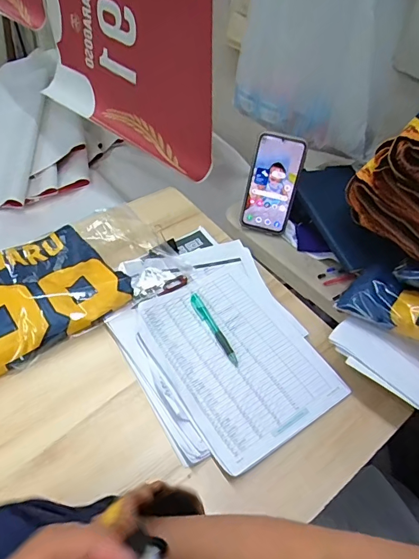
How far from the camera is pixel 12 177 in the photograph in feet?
6.22

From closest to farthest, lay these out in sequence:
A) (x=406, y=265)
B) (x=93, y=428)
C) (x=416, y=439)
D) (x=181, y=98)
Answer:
1. (x=93, y=428)
2. (x=406, y=265)
3. (x=416, y=439)
4. (x=181, y=98)

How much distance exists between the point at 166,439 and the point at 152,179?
139.7 cm

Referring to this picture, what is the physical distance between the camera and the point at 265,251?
718mm

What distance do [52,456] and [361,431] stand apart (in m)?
0.41

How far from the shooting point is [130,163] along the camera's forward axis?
1.90 meters

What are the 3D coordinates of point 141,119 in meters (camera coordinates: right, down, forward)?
(-0.236, -0.555, 1.451)

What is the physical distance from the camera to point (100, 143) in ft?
6.97

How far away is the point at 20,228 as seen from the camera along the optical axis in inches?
70.00

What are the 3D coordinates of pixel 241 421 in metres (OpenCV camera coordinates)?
(0.042, 0.187, 0.554)

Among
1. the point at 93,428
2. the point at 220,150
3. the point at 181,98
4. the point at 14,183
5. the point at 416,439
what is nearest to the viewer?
the point at 93,428

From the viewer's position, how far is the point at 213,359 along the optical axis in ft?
1.98

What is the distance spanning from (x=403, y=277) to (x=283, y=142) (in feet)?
0.92

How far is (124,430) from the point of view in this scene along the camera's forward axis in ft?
1.76

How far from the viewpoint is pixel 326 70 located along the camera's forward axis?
0.70 meters

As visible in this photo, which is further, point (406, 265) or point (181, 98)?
point (181, 98)

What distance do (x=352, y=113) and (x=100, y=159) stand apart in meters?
1.58

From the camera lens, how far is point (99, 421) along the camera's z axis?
0.54 m

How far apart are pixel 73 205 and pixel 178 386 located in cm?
143.2

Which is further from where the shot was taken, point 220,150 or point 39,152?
point 39,152

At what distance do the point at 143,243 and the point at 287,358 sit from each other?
0.31 metres

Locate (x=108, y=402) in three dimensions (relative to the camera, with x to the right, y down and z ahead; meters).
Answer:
(-0.134, 0.163, 0.556)

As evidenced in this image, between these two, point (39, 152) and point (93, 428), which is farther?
point (39, 152)
